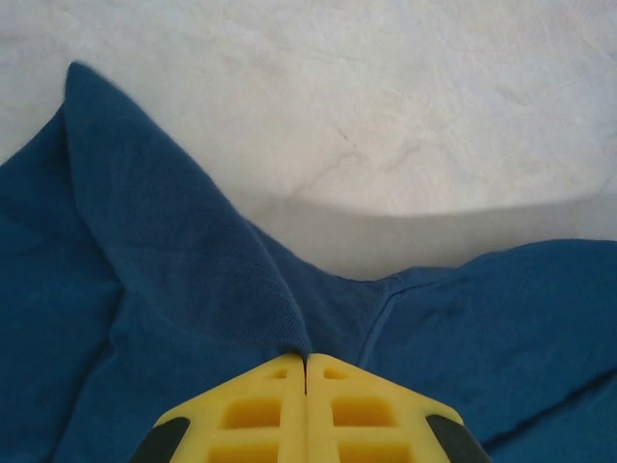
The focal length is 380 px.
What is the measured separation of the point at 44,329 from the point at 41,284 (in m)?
0.021

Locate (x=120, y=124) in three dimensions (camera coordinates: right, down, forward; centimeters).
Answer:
(-8.6, -5.1, 17.6)

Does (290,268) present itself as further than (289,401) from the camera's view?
Yes

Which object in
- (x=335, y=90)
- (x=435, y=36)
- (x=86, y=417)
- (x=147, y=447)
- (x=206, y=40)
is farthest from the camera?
(x=435, y=36)

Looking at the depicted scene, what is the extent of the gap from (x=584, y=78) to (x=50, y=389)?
543 mm

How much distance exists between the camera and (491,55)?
13.46 inches

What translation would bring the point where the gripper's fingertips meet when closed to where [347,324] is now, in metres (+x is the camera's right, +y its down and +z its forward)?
(0.028, 0.023, 0.149)

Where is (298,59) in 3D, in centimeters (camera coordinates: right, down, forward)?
(-0.3, -11.6, 25.3)

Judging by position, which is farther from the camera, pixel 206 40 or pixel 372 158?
pixel 372 158

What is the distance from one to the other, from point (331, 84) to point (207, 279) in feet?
0.588

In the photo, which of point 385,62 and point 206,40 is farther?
point 385,62

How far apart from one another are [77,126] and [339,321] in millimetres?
179

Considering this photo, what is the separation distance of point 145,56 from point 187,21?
0.035 meters

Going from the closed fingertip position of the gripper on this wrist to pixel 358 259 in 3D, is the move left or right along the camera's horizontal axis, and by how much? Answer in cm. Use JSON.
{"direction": "right", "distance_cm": 3.7}

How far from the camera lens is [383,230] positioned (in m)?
0.273

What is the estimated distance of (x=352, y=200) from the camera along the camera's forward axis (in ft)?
0.864

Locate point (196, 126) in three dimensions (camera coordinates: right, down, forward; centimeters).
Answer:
(-6.2, -6.2, 21.9)

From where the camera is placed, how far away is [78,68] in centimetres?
19.1

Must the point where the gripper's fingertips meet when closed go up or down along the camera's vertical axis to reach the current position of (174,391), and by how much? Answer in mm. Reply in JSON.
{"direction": "down", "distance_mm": 48}

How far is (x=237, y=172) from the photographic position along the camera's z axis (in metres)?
0.229

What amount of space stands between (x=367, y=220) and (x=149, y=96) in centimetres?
15.8

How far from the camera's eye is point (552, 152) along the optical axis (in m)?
0.373

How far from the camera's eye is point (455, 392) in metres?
0.287

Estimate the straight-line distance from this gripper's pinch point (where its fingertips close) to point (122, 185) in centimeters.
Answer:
12.8

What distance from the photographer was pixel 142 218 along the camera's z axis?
0.545ft

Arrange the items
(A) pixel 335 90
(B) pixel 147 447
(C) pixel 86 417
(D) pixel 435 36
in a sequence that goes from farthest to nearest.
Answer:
(D) pixel 435 36, (A) pixel 335 90, (C) pixel 86 417, (B) pixel 147 447

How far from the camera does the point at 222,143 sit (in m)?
0.226
